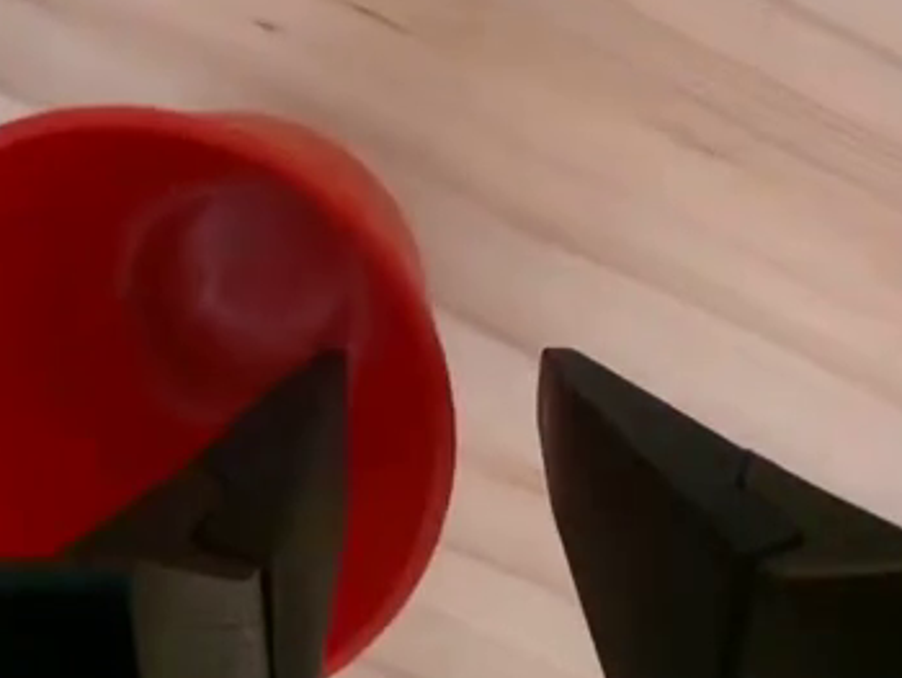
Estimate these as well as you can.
> Please say whether the red mug seen at 122,256 lies to the right of the robot's hand.
1: Yes
2: No
2
> Checking: how far is the red mug seen at 122,256 from my camera right now?
1: 116 mm
2: 283 mm
3: 181 mm
4: 74 mm
3
